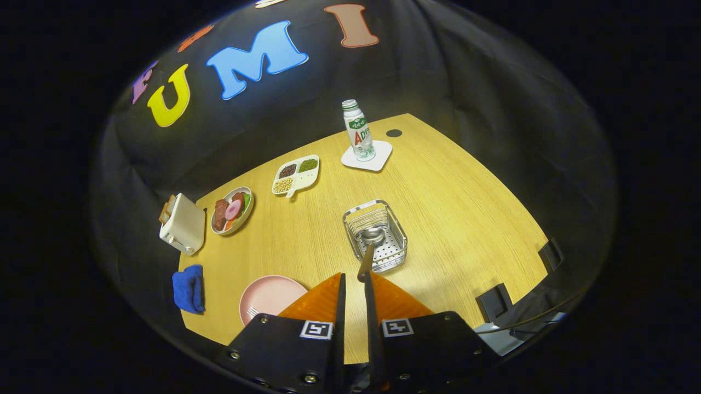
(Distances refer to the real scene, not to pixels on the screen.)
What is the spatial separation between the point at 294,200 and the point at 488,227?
1.528 ft

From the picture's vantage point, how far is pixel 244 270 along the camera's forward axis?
353 millimetres

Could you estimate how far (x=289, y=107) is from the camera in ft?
1.76

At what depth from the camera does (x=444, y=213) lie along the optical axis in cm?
32.8

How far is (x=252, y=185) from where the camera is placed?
58.9cm

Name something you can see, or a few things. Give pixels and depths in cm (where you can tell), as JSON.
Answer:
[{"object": "folded blue cloth", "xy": [188, 288]}, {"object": "white square coaster", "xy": [379, 156], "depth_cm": 49.1}, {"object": "cream toaster", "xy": [182, 224]}, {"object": "green cap", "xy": [350, 104], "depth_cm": 38.0}, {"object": "white divided tray", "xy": [296, 175], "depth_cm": 52.3}, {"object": "pink plate", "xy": [268, 295], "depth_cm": 28.7}]

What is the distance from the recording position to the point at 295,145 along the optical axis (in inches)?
26.57

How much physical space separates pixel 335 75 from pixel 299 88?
0.447ft

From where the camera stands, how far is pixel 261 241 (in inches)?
15.75

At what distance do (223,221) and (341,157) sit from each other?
45.7 cm

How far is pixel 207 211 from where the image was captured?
1.915 feet

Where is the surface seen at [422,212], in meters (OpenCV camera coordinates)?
(0.136, 0.019, 0.344)

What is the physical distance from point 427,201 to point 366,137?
0.24 metres

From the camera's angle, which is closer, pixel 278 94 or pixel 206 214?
pixel 278 94

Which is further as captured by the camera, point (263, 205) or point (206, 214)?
point (206, 214)

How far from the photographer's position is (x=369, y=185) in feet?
1.42

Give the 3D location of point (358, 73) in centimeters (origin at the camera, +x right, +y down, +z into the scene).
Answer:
(1.3, -54.1, 48.1)

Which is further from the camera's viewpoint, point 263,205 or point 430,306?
point 263,205
